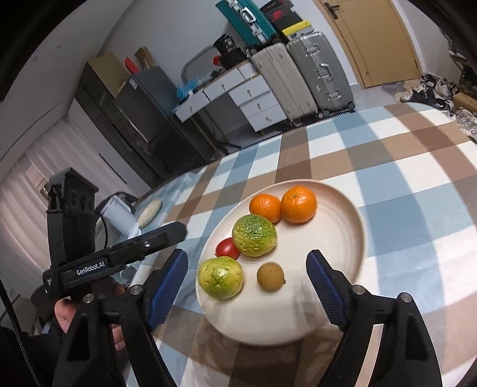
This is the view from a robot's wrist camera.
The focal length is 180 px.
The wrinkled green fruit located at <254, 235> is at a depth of 0.19 m.
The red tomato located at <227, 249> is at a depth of 0.22 m.
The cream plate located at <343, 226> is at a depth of 0.17 m.
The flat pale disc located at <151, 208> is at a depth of 0.88 m.
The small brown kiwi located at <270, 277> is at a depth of 0.16 m.
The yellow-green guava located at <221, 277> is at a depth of 0.17 m.
